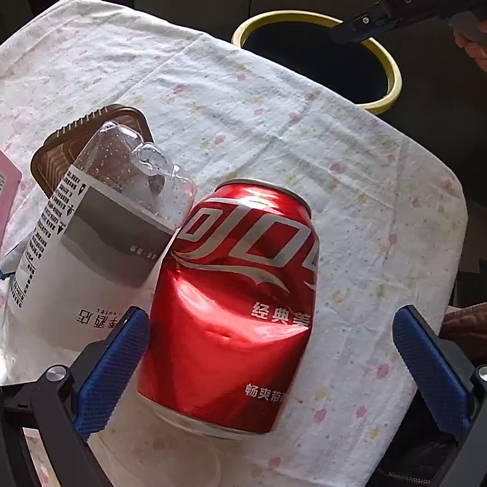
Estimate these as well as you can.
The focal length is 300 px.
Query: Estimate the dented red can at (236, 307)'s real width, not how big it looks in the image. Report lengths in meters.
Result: 0.072 m
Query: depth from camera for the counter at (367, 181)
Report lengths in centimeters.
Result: 22.1 cm
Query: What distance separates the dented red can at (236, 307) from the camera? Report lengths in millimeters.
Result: 122 mm
